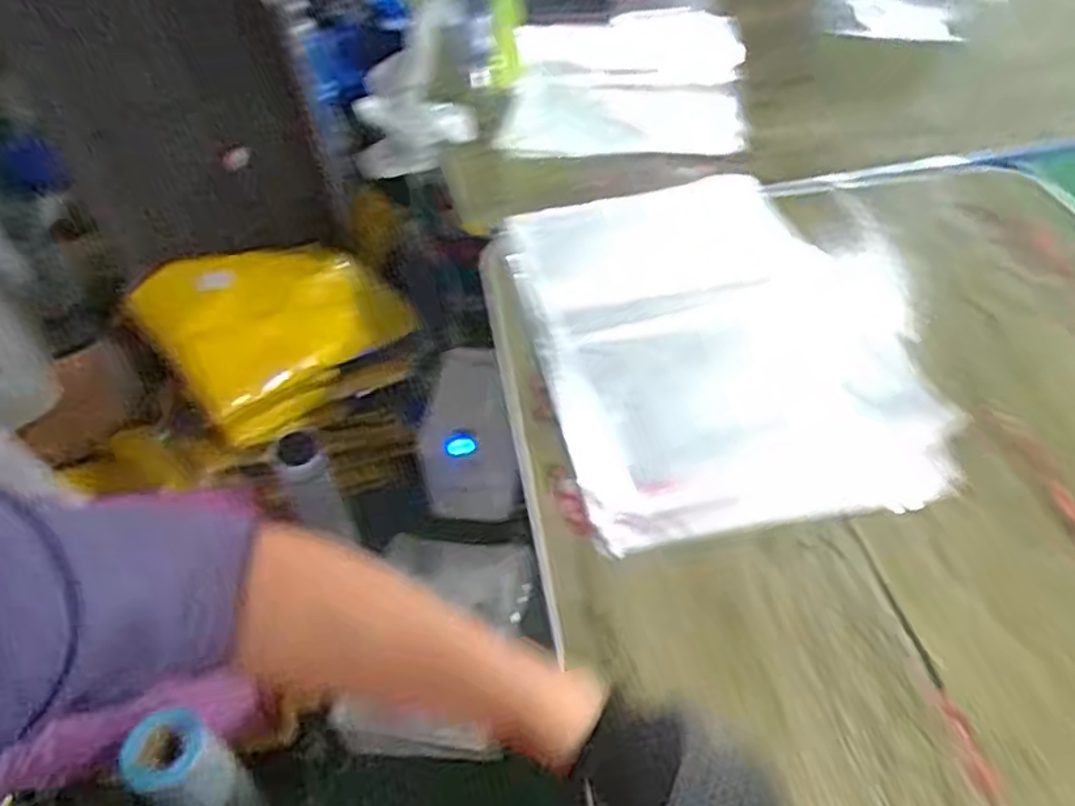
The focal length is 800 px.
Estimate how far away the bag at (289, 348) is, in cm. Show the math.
Edge pixels: (176, 377), (383, 279)
Real span ≈ 28.0 cm
Span in pixels = √((383 - 176)² + (377 - 279)²) = 229 px
Depth = focal length · real span / span in pixels = 800 · 28.0 / 229 = 97.8 cm
